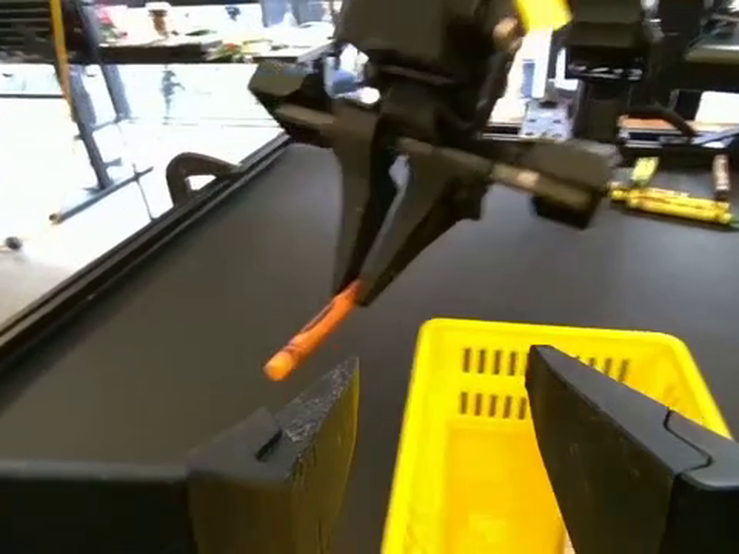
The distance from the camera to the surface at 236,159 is 55.5 cm.
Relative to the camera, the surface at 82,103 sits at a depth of 240.0 cm.
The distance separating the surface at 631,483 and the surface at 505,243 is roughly 35.4 cm.
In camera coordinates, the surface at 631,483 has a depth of 6.3 cm.
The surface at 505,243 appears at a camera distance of 40.5 cm.
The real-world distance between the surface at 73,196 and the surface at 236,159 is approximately 261.3 cm.
